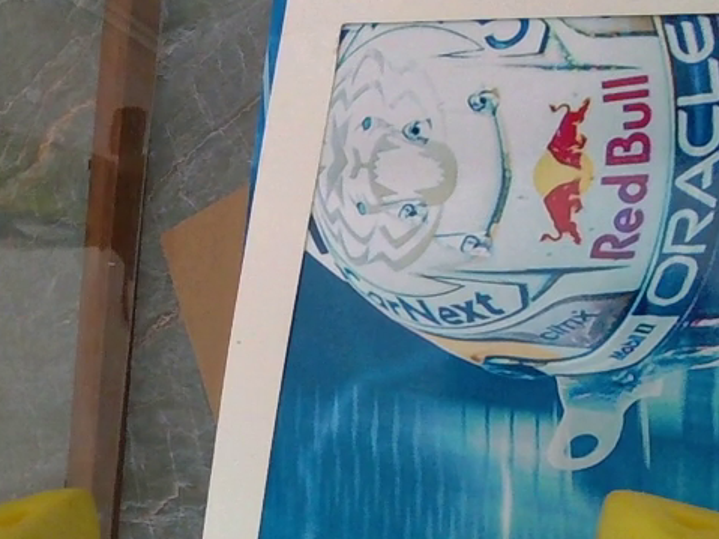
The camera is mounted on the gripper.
more distant of the spot at x=86, y=240 / the spot at x=655, y=457 = spot at x=86, y=240
more distant of the spot at x=347, y=249 / the spot at x=113, y=95 = spot at x=113, y=95
more distant of the spot at x=92, y=488 / the spot at x=436, y=126 = spot at x=92, y=488
the spot at x=86, y=240 ↔ the spot at x=113, y=95 distance (centimeters) = 5.9
the spot at x=222, y=296 depth estimate (centimeters) = 22.2
the spot at x=347, y=249 / the spot at x=222, y=296 distance (centimeters) = 5.5
distance the spot at x=92, y=488 to the spot at x=436, y=126 (centimeters) = 19.4
